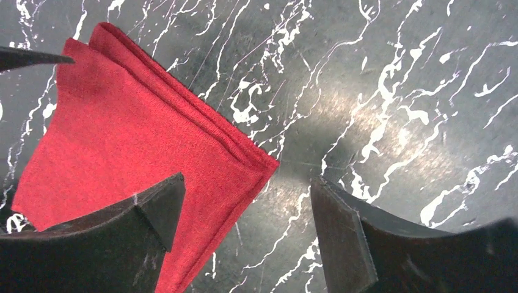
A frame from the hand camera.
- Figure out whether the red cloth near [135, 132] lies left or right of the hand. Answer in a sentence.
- From the hand's current position, the red cloth near [135, 132] is to the left.
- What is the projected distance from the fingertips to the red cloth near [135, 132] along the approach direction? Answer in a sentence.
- In the pointing direction, the distance still to close between the jaws and the red cloth near [135, 132] is 11.2 cm.
